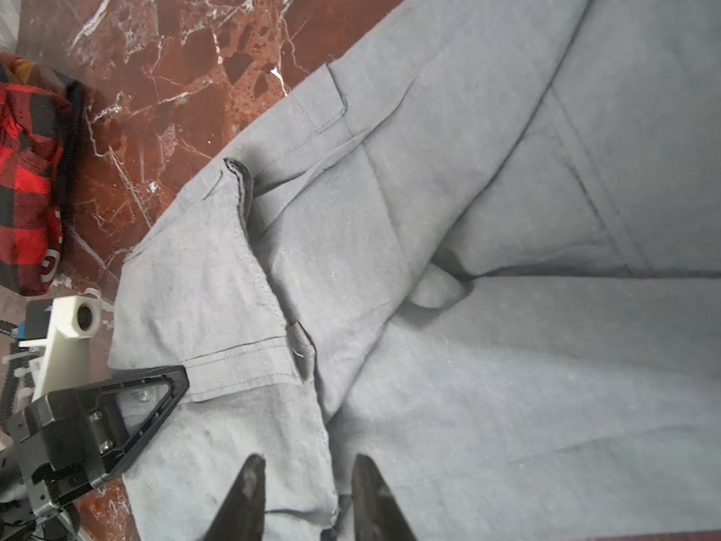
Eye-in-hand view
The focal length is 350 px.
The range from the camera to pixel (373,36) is 21.5 centimetres.
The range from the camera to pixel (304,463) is 20.6 centimetres.
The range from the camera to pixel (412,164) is 19.8 centimetres.
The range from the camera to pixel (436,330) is 17.9 centimetres.
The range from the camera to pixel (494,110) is 18.8 centimetres.
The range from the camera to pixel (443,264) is 19.1 centimetres.
